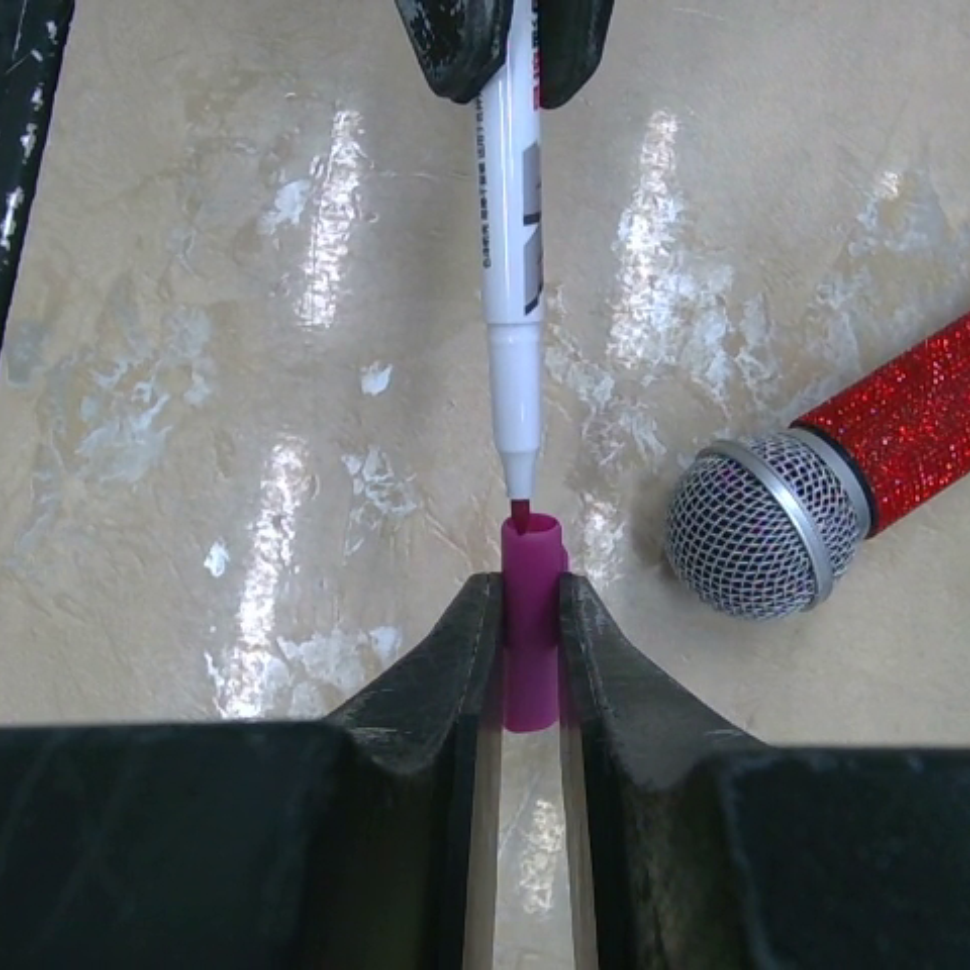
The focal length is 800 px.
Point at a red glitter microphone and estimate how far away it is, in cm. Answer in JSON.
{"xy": [772, 514], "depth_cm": 19.4}
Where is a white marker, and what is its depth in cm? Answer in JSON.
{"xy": [512, 95], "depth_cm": 11.3}
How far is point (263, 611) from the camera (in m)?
0.230
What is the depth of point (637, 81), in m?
0.250
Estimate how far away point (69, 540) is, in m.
0.225
